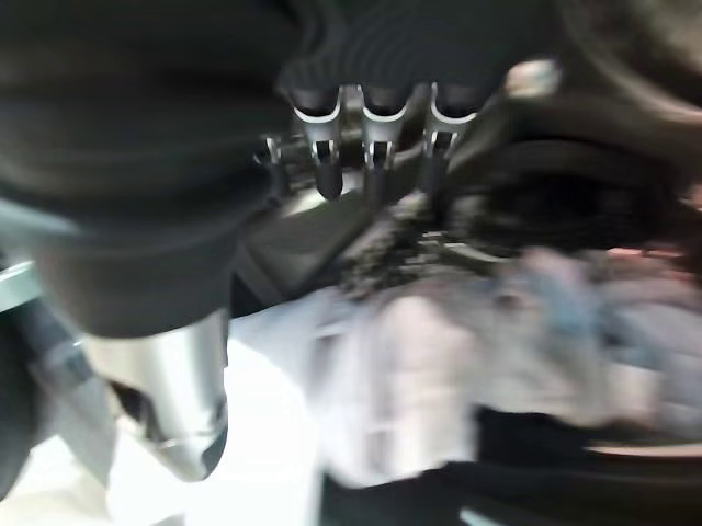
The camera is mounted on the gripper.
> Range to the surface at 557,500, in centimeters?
Approximately 13.7 cm.
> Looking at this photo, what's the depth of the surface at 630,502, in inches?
Approximately 4.9 in.
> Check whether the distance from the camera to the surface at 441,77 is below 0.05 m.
No.
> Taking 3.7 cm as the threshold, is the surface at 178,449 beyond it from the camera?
Yes.
